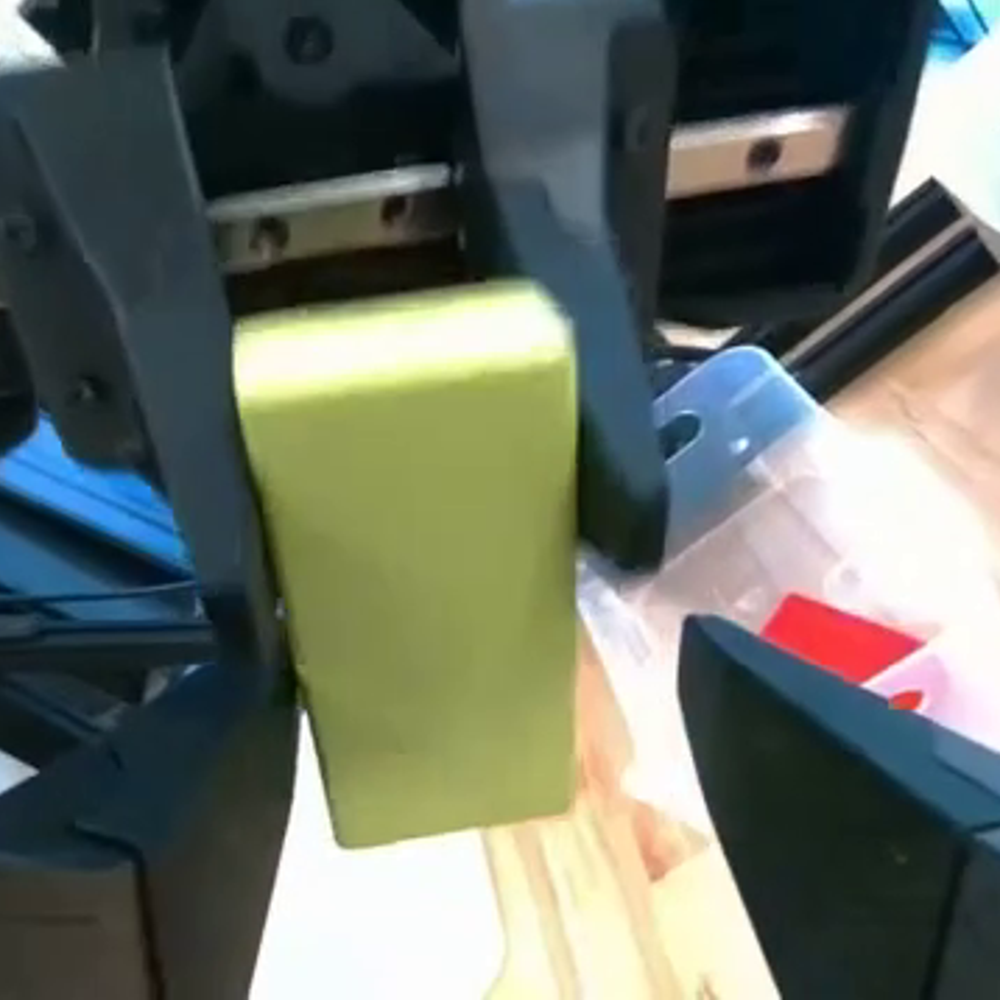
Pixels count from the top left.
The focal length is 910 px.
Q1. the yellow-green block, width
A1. Edge to edge, the yellow-green block spans 3.1 cm.

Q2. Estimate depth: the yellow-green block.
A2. Looking through the camera, the yellow-green block is about 8.8 cm away.

